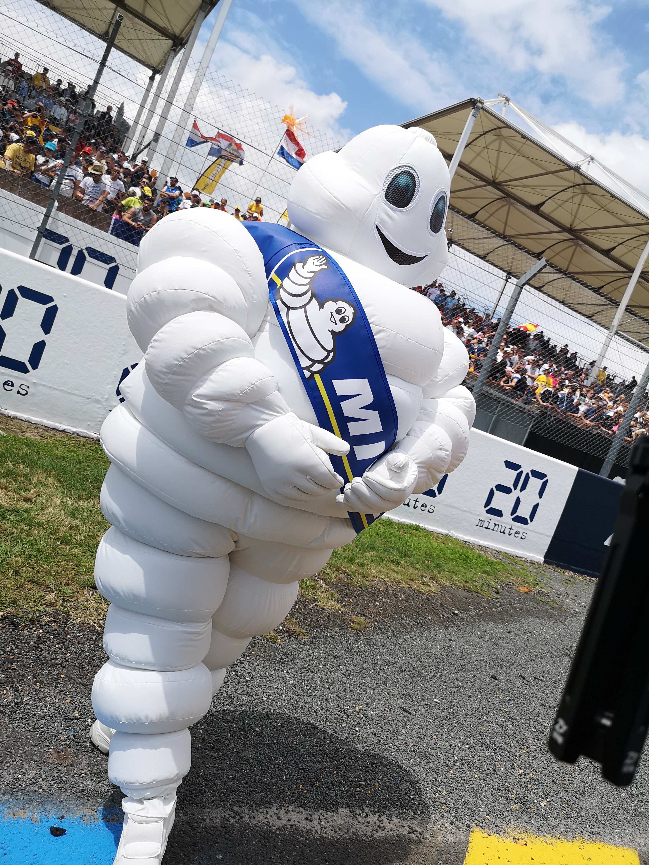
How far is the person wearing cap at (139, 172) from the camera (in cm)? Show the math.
Opposite edges: (136, 160), (136, 182)
Physical size ≈ 24.2 cm
Apparent size = 182 - 160 = 22 px
Focal length ≈ 660 px
Depth = focal length * physical size / apparent size = 660 * 24.2 / 22 = 726.0 cm
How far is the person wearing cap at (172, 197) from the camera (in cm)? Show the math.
Opposite edges: (171, 177), (171, 212)
Physical size ≈ 37.0 cm
Apparent size = 212 - 177 = 35 px
Depth = focal length * physical size / apparent size = 660 * 37.0 / 35 = 697.7 cm
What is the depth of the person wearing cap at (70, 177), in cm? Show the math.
Opposite edges: (76, 153), (60, 194)
Physical size ≈ 40.0 cm
Apparent size = sqrt((76 - 60)^2 + (194 - 153)^2) = 44 px
Depth = focal length * physical size / apparent size = 660 * 40.0 / 44 = 600.0 cm
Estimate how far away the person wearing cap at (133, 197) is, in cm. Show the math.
Opposite edges: (132, 187), (132, 207)
Physical size ≈ 21.0 cm
Apparent size = 207 - 187 = 20 px
Depth = focal length * physical size / apparent size = 660 * 21.0 / 20 = 693.0 cm
